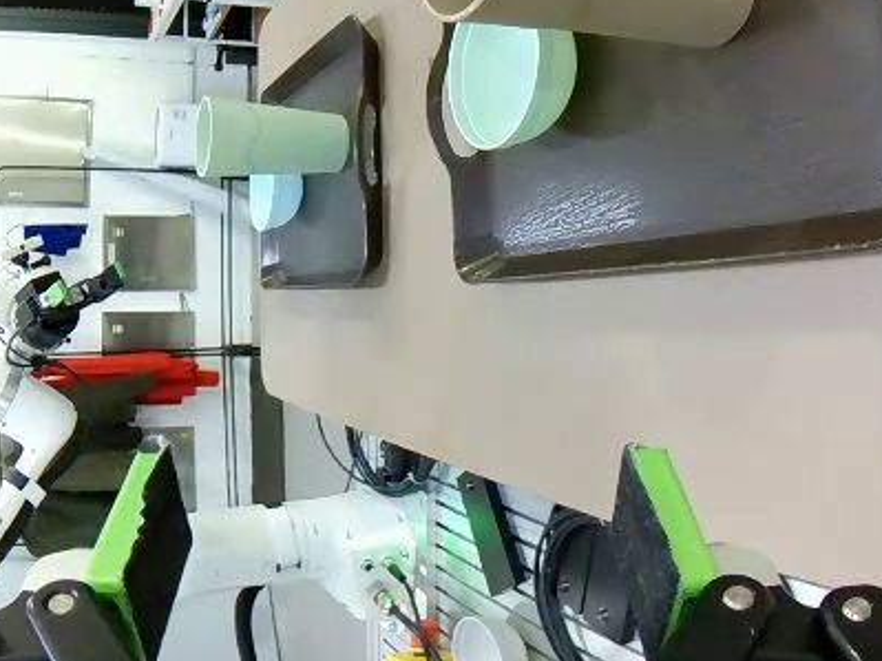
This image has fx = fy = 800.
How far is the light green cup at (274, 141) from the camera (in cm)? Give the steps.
Actual span ≈ 7.0 cm
Endpoints: (274, 107), (274, 173)
Span in pixels = 173 - 107 = 66 px
Distance = focal length · actual span / span in pixels = 800 · 7.0 / 66 = 84.8 cm
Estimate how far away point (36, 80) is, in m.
3.687
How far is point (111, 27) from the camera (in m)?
3.819
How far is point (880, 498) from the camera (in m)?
0.304
